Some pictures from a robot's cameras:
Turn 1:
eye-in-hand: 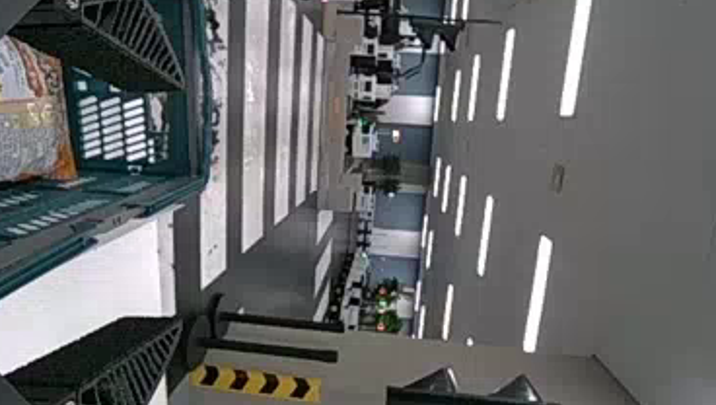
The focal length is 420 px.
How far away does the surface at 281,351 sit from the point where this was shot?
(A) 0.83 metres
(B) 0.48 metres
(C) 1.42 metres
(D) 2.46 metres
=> D
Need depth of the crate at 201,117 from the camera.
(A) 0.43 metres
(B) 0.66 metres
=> A
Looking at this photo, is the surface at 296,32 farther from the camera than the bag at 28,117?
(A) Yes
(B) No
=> A
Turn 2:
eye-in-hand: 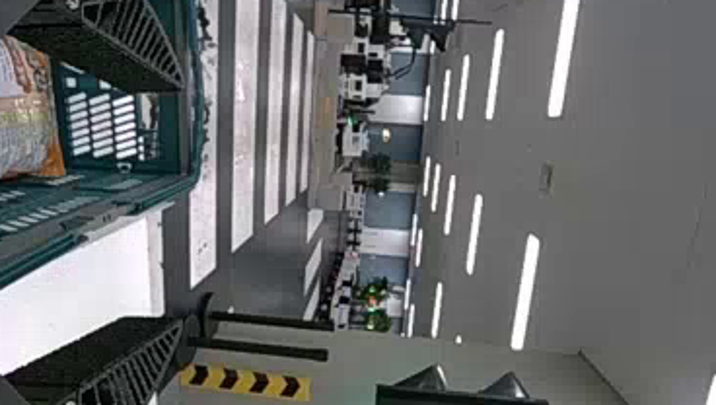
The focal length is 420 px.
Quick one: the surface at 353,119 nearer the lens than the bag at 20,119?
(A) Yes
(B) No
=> B
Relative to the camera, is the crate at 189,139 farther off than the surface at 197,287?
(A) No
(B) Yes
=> A
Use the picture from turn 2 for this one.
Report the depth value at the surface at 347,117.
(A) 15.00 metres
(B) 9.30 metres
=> B
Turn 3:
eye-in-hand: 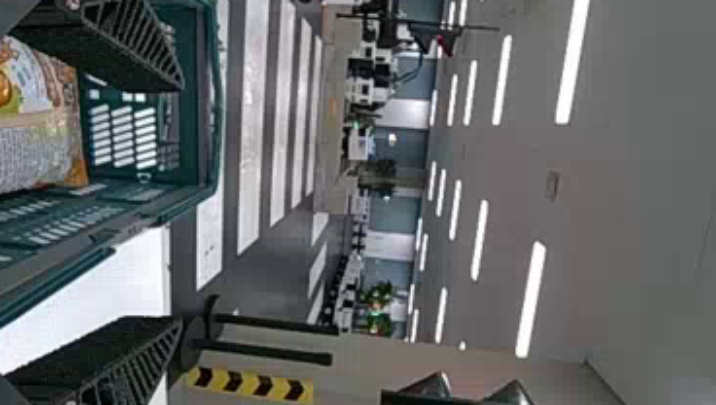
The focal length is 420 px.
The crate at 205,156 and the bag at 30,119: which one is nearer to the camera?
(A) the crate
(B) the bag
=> B
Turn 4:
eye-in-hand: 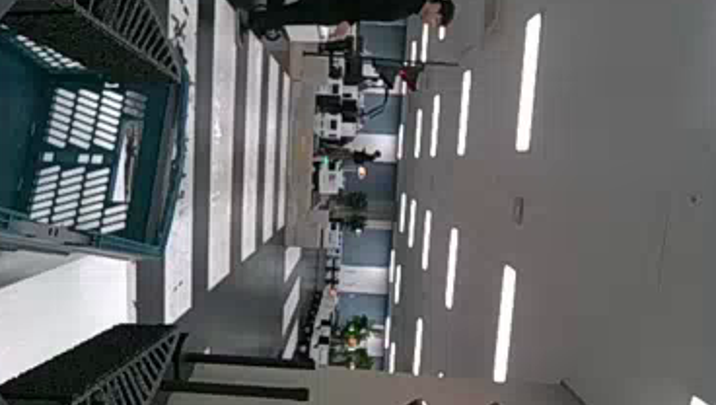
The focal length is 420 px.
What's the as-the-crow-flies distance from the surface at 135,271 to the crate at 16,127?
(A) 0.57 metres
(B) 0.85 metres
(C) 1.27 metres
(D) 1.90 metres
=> D
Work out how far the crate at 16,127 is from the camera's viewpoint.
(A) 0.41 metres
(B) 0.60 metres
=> A
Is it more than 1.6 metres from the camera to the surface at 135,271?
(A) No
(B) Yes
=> B
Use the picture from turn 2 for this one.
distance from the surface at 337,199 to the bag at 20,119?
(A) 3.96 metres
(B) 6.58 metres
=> B
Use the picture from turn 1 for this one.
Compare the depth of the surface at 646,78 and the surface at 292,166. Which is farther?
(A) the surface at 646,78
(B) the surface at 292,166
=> B
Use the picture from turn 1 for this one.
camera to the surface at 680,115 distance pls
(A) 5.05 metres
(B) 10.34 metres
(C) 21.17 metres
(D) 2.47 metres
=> D
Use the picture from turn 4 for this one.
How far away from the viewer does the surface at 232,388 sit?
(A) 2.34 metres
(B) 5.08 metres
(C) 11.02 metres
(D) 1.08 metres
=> A
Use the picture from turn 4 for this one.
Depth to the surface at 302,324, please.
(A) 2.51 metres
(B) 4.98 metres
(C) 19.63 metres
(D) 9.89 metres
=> D
